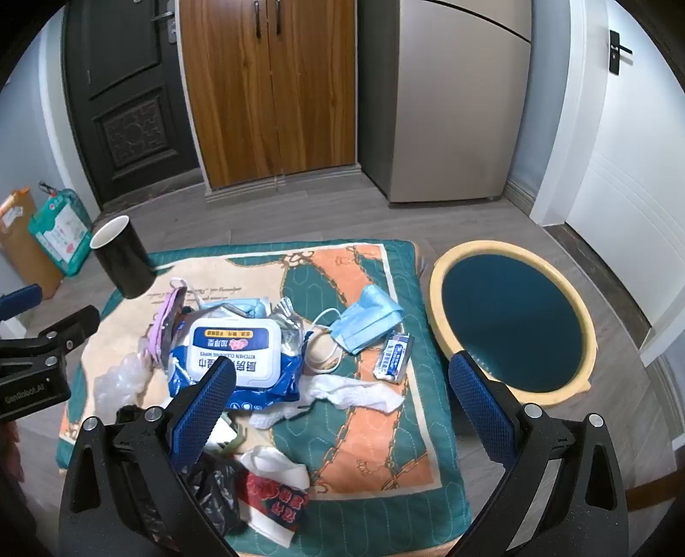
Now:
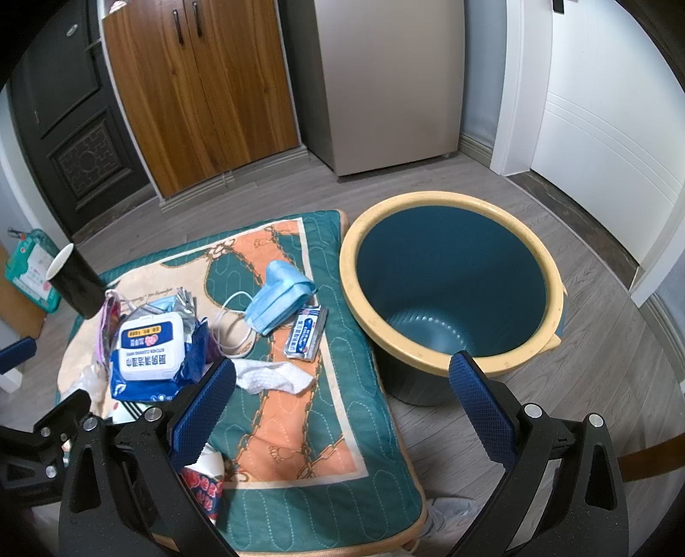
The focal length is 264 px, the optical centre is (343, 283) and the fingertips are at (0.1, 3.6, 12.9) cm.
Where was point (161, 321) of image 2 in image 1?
[253, 326]
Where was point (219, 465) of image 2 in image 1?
[305, 478]
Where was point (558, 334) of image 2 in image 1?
[590, 382]
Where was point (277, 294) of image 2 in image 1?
[375, 318]
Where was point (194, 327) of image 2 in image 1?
[295, 339]
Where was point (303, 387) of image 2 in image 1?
[395, 407]
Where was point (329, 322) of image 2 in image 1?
[414, 350]
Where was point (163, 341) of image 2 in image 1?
[254, 347]
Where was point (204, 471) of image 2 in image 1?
[291, 483]
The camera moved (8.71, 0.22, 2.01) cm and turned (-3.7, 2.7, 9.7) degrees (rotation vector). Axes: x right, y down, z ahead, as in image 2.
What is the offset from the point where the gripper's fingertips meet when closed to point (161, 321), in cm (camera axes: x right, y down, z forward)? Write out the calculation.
In image 1: (253, 326)
Lens distortion: too large to triangulate
Depth by eye ~ 20.5 cm
Right of the camera ~ -17.2 cm
Down from the camera ~ 3.6 cm
Offset = (right, down, depth) - fingertips = (-17.2, 3.6, 20.5) - (0.1, 3.6, 12.9) = (-17.3, 0.0, 7.6) cm
Would closing now pinch that exact spot? no
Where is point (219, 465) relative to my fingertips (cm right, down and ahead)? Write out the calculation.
In image 1: (305, 478)
Lens distortion: too large to triangulate
Depth by eye ~ 15.5 cm
Right of the camera ~ -9.8 cm
Down from the camera ~ 14.4 cm
Offset = (right, down, depth) - fingertips = (-9.8, 14.4, 15.5) - (0.1, 3.6, 12.9) = (-9.9, 10.8, 2.6) cm
Would closing now pinch that exact spot? no
